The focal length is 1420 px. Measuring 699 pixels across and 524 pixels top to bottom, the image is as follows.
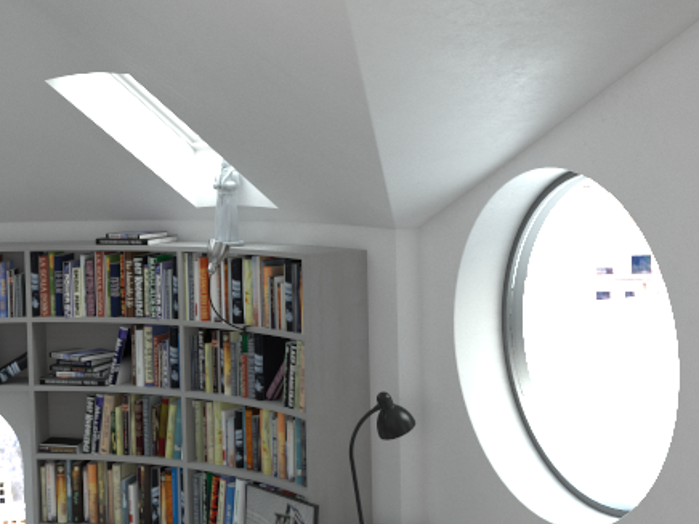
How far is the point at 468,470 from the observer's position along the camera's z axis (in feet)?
21.4

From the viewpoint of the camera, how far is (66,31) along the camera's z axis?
619 centimetres

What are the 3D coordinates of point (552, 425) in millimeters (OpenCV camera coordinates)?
(3299, 2674, 23892)

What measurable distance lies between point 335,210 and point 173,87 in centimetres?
113

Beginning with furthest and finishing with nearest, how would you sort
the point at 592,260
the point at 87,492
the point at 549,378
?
the point at 592,260, the point at 549,378, the point at 87,492

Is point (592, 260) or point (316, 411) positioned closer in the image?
point (316, 411)

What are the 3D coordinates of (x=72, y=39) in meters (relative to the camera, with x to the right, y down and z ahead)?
(-1.24, -1.00, 6.25)

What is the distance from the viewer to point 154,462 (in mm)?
7619

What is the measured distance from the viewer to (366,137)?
552 centimetres

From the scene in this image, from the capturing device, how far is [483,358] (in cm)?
663

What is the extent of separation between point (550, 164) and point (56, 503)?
141 inches

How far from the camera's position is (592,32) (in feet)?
16.3

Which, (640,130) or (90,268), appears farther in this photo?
(90,268)

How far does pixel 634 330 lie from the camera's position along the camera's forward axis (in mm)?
24151

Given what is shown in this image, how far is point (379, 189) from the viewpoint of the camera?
617cm

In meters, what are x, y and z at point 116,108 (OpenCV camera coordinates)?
(-1.18, -0.78, 7.11)

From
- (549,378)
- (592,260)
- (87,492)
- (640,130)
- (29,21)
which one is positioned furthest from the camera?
(592,260)

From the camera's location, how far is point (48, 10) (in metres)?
6.02

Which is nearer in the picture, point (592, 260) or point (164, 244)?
point (164, 244)

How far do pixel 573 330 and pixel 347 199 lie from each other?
1788 centimetres

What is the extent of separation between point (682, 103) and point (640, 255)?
2896 cm

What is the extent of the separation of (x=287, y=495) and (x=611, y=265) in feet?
90.0

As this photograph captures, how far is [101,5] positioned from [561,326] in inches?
753
